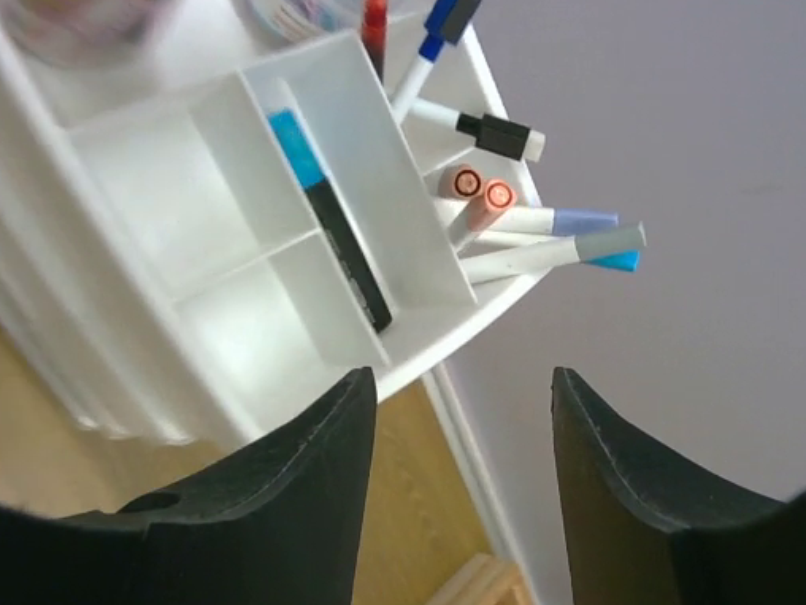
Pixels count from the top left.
(1) Along the approach direction, how far is the blue-and-grey stubby marker located at (446,23) past the fingertips?
Solution: 17.0 cm
(2) Along the approach direction, how far is the blue cap located at (627,261) past the fingertips?
Solution: 12.1 cm
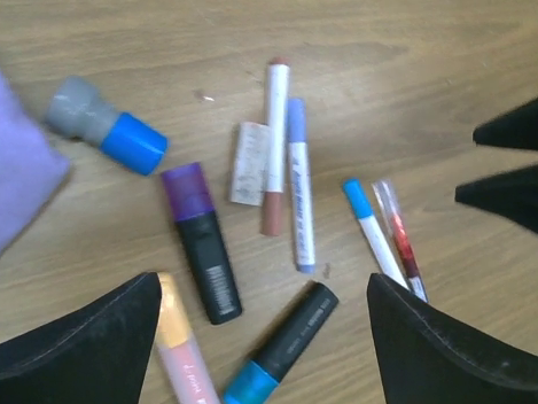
(3) Along the approach direction, how far is the purple-capped marker located at (188,194) past the fingertips?
Solution: 11.2 cm
(4) Along the approach direction, how far is the grey cap past the fingertips?
Solution: 11.7 cm
